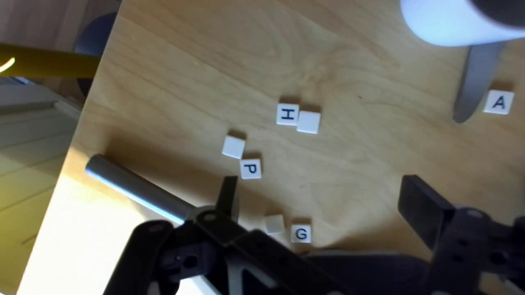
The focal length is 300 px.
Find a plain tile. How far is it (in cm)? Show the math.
Position in the image: (308, 122)
Edges: (297, 120), (319, 124)
Size in the image = sqrt((319 - 297)^2 + (124 - 120)^2) = 22 px
Actual size ≈ 1.9 cm
Distance from the camera = focal length * actual size / size in the image = 300 * 1.9 / 22 = 25.9 cm
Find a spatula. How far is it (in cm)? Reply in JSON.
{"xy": [139, 189], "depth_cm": 27.3}
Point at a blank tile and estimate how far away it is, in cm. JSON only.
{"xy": [275, 224], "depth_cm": 29.3}
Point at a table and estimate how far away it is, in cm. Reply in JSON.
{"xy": [369, 135], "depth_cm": 26.6}
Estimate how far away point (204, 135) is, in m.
0.280
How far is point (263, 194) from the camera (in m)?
0.289
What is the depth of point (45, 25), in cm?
104.6
